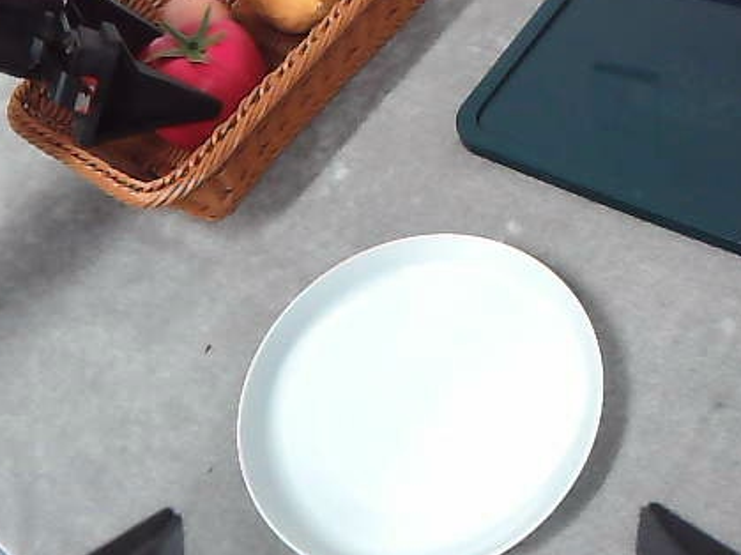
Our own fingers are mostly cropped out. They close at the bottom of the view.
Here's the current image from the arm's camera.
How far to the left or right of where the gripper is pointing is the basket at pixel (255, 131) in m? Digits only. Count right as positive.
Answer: -0.092
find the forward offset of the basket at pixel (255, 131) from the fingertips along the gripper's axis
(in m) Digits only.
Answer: 0.384
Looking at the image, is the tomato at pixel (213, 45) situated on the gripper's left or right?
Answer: left
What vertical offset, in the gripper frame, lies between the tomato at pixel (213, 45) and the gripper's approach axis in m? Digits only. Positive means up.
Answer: 0.064
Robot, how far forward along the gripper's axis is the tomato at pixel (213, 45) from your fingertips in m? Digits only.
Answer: 0.409
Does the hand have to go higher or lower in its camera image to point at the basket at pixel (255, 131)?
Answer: up
